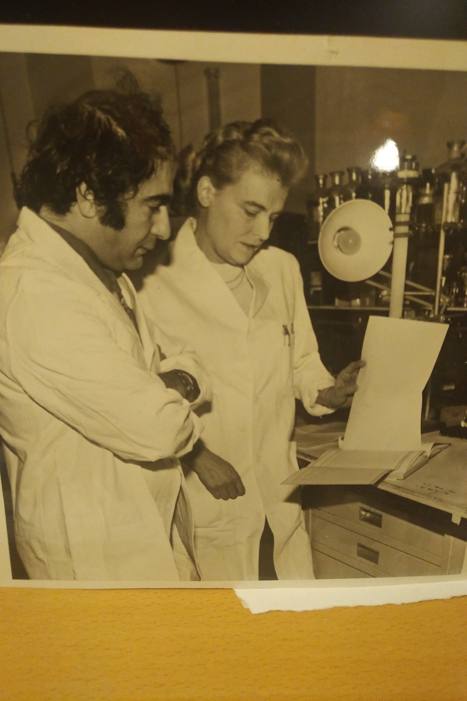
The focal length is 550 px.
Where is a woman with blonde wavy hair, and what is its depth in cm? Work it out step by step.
Location: (245, 347)
Opposite edges: (231, 123), (255, 579)
Apparent size = √((255 - 231)² + (579 - 123)²) = 457 px
True size ≈ 102.8 cm
Depth = focal length · true size / apparent size = 550 · 102.8 / 457 = 123.7 cm
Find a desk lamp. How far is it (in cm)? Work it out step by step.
Location: (370, 252)
Opposite edges: (343, 204), (427, 423)
Apparent size = √((427 - 343)² + (423 - 204)²) = 235 px
True size ≈ 52.4 cm
Depth = focal length · true size / apparent size = 550 · 52.4 / 235 = 122.6 cm
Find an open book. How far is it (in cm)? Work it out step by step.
Location: (382, 409)
Opposite edges: (346, 483), (423, 322)
Apparent size = √((423 - 346)² + (483 - 322)²) = 178 px
True size ≈ 41.4 cm
Depth = focal length · true size / apparent size = 550 · 41.4 / 178 = 127.9 cm
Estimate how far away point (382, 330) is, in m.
1.241
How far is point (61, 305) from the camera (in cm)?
113.6
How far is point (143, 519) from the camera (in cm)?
122.6
